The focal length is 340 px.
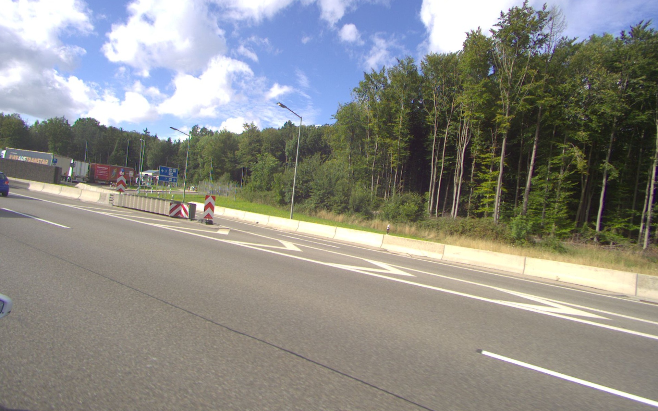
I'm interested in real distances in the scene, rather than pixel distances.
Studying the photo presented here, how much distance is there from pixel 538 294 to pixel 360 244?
1084 centimetres

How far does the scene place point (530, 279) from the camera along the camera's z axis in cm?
1343

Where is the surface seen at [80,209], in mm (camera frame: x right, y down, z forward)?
(-13409, -278, 18147)

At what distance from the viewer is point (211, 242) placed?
1167 cm

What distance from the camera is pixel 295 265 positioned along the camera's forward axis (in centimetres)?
924

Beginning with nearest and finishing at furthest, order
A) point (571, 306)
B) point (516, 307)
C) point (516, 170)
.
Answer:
1. point (516, 307)
2. point (571, 306)
3. point (516, 170)

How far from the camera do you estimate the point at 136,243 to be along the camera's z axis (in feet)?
30.5

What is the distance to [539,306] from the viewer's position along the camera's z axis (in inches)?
309

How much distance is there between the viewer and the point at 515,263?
47.7 ft

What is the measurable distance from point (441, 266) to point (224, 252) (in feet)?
27.7

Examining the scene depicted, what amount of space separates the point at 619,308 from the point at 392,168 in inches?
2327

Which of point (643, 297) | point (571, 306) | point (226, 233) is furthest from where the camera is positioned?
point (226, 233)

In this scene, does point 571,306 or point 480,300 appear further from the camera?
point 571,306

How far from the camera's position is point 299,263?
375 inches

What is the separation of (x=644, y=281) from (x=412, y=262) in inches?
314

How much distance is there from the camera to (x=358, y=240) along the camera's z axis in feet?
65.1

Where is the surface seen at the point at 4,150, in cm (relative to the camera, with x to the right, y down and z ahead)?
(-5594, -1056, 5797)

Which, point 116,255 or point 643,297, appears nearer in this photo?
point 116,255

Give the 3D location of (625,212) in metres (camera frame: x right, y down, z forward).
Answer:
(42.82, -0.25, 49.00)

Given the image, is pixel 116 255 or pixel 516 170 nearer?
pixel 116 255

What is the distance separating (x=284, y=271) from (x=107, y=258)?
3682mm

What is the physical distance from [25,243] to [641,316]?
1428 cm

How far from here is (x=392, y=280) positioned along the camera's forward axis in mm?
8829
